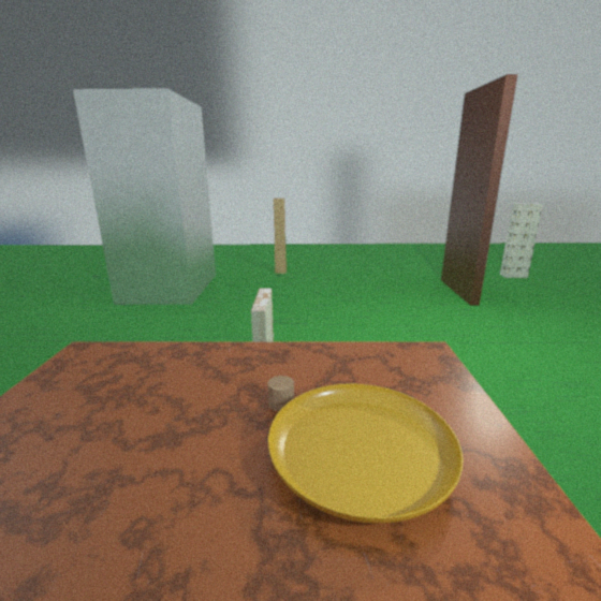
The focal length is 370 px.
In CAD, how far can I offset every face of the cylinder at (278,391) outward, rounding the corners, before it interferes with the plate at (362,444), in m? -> 0.015 metres
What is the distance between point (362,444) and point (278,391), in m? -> 0.143 metres
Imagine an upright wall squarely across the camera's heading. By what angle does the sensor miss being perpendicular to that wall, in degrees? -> 70°
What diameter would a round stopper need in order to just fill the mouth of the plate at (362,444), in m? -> 0.236 metres
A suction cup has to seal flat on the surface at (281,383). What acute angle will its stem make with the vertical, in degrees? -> 0°
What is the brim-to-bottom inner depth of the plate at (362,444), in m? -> 0.021 metres
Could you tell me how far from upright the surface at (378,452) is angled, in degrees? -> 90°
